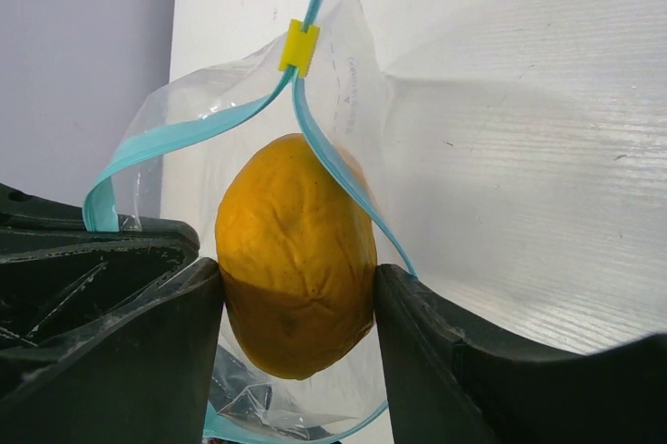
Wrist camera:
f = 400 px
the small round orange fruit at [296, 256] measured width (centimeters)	5.2
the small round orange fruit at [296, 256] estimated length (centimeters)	7.8
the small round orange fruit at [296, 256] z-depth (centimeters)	12.1
